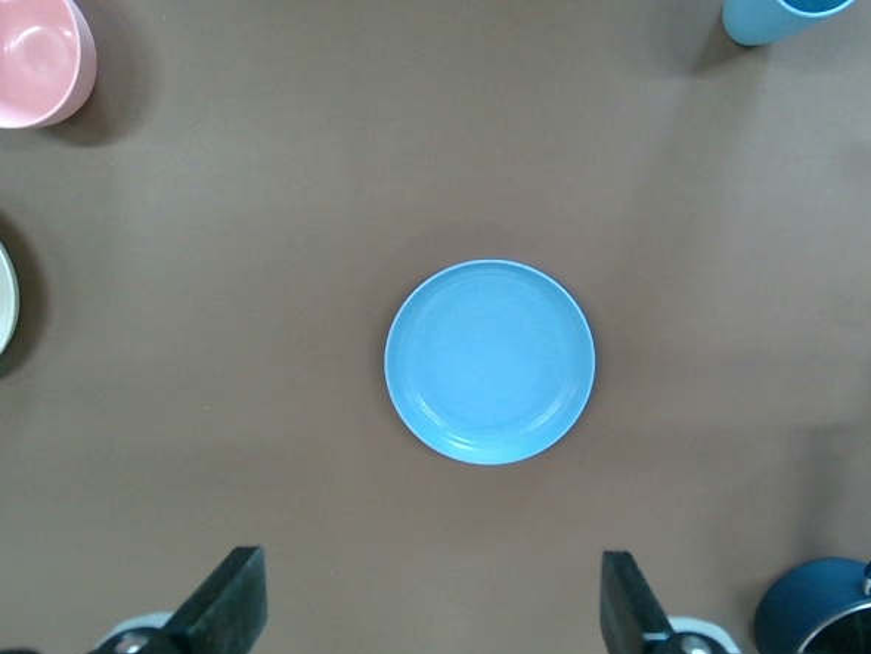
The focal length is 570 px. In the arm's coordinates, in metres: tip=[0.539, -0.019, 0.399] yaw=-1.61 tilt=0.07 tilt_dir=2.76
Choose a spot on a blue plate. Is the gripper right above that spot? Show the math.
Blue plate: pixel (490, 343)
Where the gripper would land: (470, 344)
Error right in the image ~ 0.020 m
Error up in the image ~ 0.001 m
Image right, in the arm's axes = (cos(yaw), sin(yaw)) = (cos(-1.61), sin(-1.61)) = (-0.039, -0.999)
Image up, in the arm's axes = (-sin(yaw), cos(yaw)) = (0.999, -0.039)
Move = error right * image right + error up * image up = 0.020 * (-0.039, -0.999) + 0.001 * (0.999, -0.039) = (0.000, -0.020) m
Goal = tip + move = (0.539, -0.019) + (0.000, -0.020) = (0.539, -0.039) m
Length of the move = sqrt(0.000**2 + (-0.020)**2) = 0.02000 m
Lined up (within 0.02 m)? 0.02000 >= 0.02, so no
